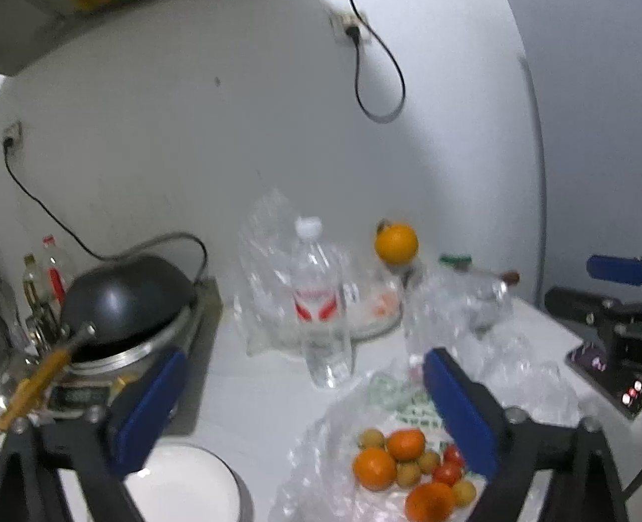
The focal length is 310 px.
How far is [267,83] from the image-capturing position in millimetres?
601

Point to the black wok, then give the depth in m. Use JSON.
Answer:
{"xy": [126, 302], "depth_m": 0.422}

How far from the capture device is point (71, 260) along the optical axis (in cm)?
56.5

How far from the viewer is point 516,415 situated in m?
0.07

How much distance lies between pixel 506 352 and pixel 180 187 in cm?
70.4

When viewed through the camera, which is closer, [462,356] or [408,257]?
[462,356]

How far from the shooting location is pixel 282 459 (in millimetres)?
285

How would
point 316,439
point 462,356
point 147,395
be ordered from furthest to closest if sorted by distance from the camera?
point 462,356
point 316,439
point 147,395

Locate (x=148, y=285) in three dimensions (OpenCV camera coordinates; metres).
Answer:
(-0.295, 0.042, 0.465)

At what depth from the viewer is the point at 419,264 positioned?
73.8cm

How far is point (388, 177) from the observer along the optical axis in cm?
69.9

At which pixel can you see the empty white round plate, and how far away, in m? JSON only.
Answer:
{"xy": [186, 499], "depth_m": 0.221}

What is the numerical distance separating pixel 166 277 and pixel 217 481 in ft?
1.24

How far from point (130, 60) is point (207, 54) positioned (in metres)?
0.21

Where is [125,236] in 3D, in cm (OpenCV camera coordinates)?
(-47.9, -6.4, 64.2)

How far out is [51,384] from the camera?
27.9 centimetres

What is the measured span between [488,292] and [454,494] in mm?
242

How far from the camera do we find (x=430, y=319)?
1.195 ft

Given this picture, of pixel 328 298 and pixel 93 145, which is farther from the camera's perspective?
pixel 93 145
